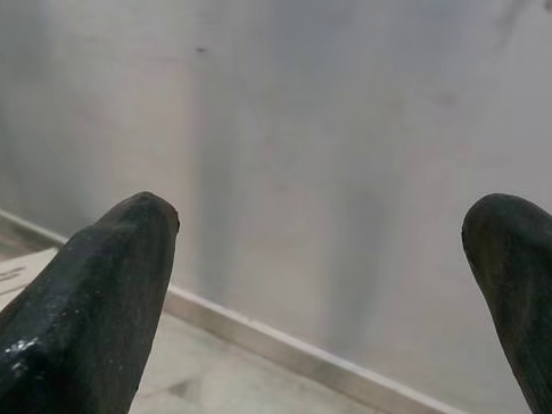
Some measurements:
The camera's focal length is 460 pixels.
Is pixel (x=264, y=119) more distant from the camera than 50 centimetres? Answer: Yes.
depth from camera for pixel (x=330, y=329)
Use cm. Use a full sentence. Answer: From the viewpoint of this photo, pixel (x=330, y=329) is 95.1 centimetres away.
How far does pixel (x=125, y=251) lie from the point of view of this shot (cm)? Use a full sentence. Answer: Pixel (x=125, y=251) is at a depth of 7.4 centimetres.
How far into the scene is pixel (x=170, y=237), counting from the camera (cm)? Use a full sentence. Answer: The z-distance from the camera to pixel (x=170, y=237) is 10.0 centimetres.
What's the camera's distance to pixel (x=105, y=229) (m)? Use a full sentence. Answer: The camera sees pixel (x=105, y=229) at a depth of 0.079 metres.
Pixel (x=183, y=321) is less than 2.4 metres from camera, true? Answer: Yes.
